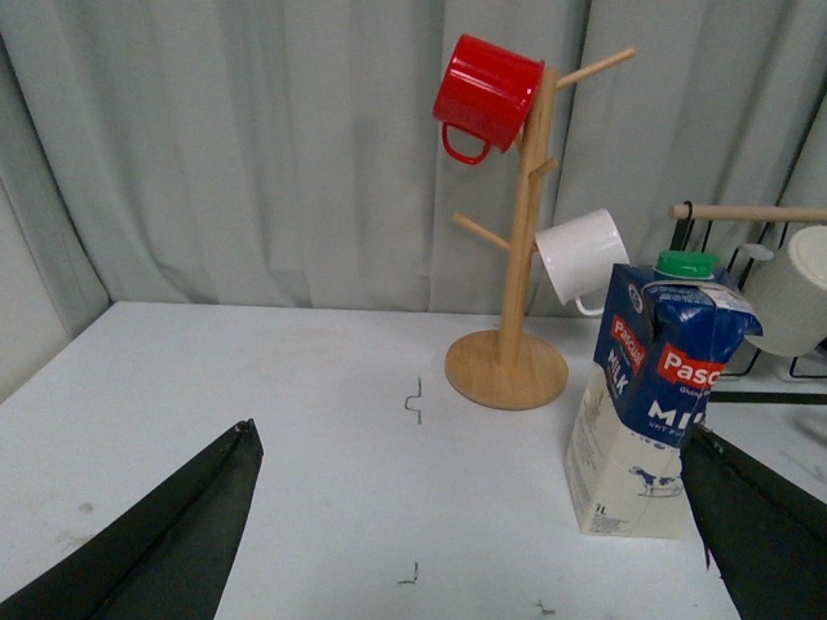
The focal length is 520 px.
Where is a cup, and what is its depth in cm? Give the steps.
Position in the image: (489, 84)
Edge pixels: (440, 89), (524, 119)
Size in pixels = √((524 - 440)² + (119 - 89)²) = 89 px
Actual size ≈ 6.5 cm
Distance = focal length · actual size / size in pixels = 520 · 6.5 / 89 = 38.0 cm
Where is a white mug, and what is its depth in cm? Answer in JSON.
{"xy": [785, 291], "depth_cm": 42.9}
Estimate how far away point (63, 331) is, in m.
0.578
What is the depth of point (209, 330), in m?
0.603
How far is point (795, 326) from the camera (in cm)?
44.3
